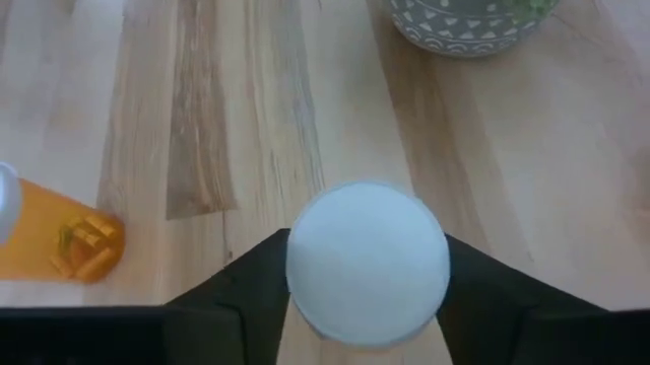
Prompt: Quick one: is the white cap at column 369, row 248 under 3 cm wide? Write 1 for yes and 0 for no.
Response: 0

Prompt: Which one is farther, camera-wise: the bottle at column 62, row 238 or the white cap at column 369, row 248?
Response: The bottle is further away.

